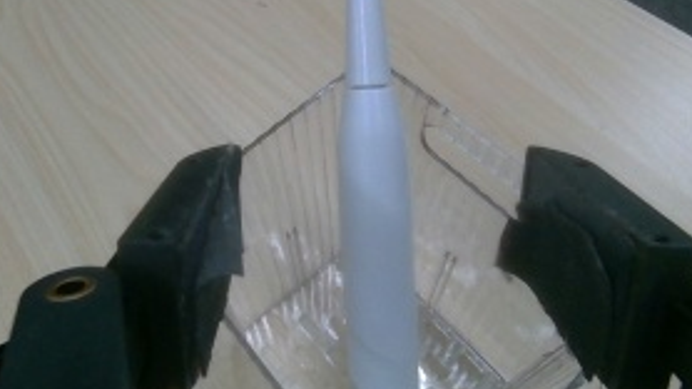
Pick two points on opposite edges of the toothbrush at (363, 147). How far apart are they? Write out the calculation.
Physical span ≈ 2.1 cm
Edge pixels: (340, 149), (405, 145)
Span in the image = √((405 − 340)² + (149 − 145)²) = 65 px
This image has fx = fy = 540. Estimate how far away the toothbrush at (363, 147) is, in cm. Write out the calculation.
Distance = focal length × physical span / span in the image = 540 × 2.1 / 65 = 17.4 cm
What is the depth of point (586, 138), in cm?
30.9
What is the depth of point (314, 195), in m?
0.215
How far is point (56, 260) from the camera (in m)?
0.268
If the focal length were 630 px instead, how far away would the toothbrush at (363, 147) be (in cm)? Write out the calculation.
Distance = focal length × physical span / span in the image = 630 × 2.1 / 65 = 20.4 cm
